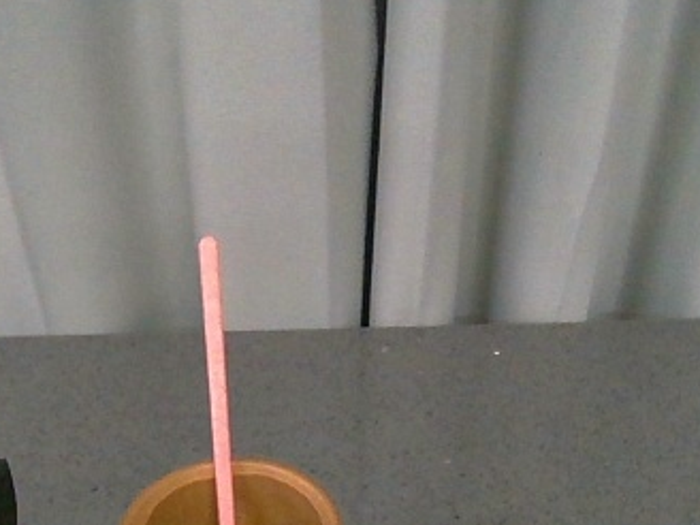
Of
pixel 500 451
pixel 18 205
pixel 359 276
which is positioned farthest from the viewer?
pixel 359 276

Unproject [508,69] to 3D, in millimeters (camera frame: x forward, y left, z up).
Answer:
(617, -111, 136)

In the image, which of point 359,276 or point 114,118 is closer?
point 114,118

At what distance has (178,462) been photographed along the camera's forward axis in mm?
519

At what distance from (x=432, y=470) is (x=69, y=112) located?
340 mm

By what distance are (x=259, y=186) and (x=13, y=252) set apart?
0.189 m

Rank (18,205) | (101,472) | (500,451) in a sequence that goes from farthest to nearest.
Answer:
(18,205) → (500,451) → (101,472)

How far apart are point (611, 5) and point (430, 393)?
0.280m

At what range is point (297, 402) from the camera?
1.901ft

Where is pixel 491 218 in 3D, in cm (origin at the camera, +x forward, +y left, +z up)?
(67.5, -10.9, 3.3)

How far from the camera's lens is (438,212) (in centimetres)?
62.8

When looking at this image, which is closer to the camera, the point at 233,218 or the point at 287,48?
the point at 287,48

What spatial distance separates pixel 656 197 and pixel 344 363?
0.283 metres

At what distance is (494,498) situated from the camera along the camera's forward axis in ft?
1.643

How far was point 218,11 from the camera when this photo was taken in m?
0.543

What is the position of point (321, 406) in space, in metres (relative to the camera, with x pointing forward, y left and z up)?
(0.575, 0.020, -0.098)

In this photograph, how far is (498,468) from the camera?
525mm

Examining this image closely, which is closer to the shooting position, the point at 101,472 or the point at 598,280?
the point at 101,472

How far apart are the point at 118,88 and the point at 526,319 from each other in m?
0.359

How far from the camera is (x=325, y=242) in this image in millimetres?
627

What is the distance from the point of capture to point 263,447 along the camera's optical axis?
535 mm

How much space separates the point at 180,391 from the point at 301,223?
0.149 m

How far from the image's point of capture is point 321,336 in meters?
0.659
